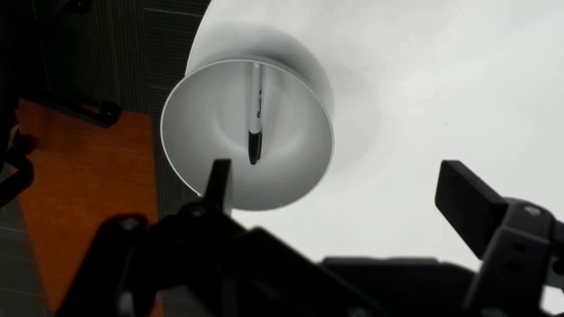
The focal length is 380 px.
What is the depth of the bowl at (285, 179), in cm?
40.3
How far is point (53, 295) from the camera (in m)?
1.949
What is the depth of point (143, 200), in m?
1.530
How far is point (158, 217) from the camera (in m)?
1.564
